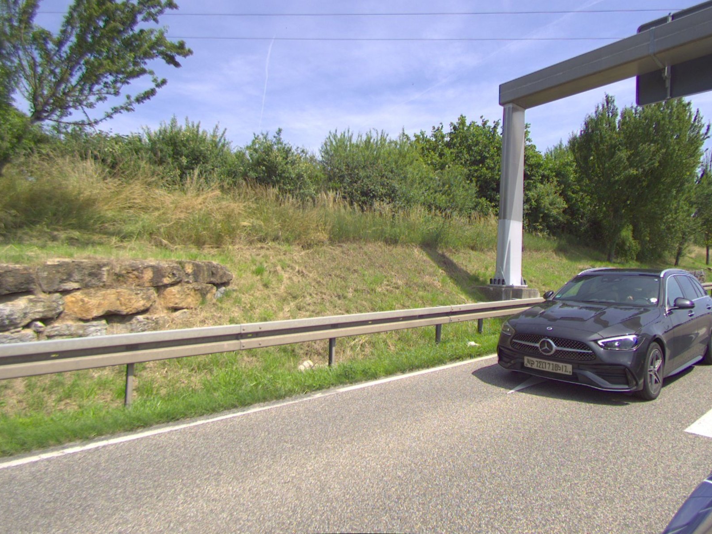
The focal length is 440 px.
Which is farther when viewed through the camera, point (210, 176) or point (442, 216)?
point (442, 216)

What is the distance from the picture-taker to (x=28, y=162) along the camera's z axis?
33.0 feet

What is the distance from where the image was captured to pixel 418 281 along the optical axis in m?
11.7

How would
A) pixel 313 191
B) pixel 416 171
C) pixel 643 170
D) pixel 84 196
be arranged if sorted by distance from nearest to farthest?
pixel 84 196 → pixel 313 191 → pixel 416 171 → pixel 643 170

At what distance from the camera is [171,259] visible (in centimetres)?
764

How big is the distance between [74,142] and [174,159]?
7.97 feet

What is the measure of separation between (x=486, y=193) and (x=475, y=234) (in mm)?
4957

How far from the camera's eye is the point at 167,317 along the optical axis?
23.8 ft

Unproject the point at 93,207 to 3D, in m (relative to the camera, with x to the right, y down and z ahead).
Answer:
(-5.29, -1.15, 8.99)

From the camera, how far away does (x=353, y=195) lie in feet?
47.2

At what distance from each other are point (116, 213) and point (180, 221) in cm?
122

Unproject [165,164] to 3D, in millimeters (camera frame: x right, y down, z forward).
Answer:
(-5054, -2626, 11806)

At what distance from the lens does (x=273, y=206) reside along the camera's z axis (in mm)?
12208

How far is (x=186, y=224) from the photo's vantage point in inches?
385

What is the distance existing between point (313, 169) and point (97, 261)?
8.71m

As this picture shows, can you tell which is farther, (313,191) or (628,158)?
(628,158)

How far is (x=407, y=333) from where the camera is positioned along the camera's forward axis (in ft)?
30.1

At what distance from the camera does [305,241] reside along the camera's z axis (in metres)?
11.3

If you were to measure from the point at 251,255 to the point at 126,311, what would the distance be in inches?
146

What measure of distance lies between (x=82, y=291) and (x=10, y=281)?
91 cm

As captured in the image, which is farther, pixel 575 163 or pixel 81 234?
pixel 575 163

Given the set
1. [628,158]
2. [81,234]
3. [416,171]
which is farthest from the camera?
[628,158]

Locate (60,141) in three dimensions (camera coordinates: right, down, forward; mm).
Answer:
(-8007, -3282, 12070)
